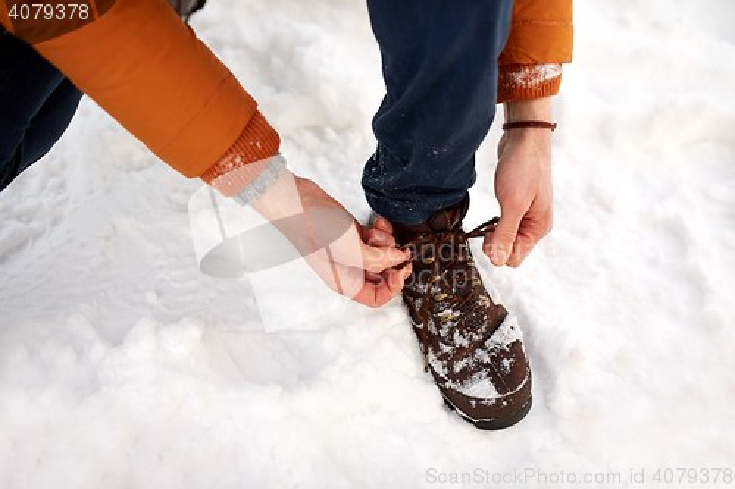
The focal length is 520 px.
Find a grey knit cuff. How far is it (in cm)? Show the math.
Pixel: (262, 181)
Opposite edges: (238, 203), (284, 157)
Span in the image = √((284 - 238)² + (203 - 157)²) = 65 px
Actual span ≈ 6.5 cm
Depth = focal length × actual span / span in the image = 520 × 6.5 / 65 = 52.0 cm
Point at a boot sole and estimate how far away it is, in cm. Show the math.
Pixel: (496, 422)
Opposite edges: (450, 408), (525, 416)
Span in the image = √((525 - 450)² + (416 - 408)²) = 75 px
Actual span ≈ 9.1 cm
Depth = focal length × actual span / span in the image = 520 × 9.1 / 75 = 63.1 cm
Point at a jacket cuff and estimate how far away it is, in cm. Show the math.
Pixel: (244, 157)
Opposite edges: (216, 190), (269, 125)
Span in the image = √((269 - 216)² + (190 - 125)²) = 84 px
Actual span ≈ 8.2 cm
Depth = focal length × actual span / span in the image = 520 × 8.2 / 84 = 50.8 cm
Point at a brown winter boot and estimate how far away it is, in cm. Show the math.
Pixel: (463, 323)
Opposite edges: (428, 221), (502, 426)
Span in the image = √((502 - 428)² + (426 - 221)²) = 218 px
Actual span ≈ 28.2 cm
Depth = focal length × actual span / span in the image = 520 × 28.2 / 218 = 67.3 cm
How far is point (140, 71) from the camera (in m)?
0.447
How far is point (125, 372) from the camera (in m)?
0.594
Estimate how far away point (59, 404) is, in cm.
56.0
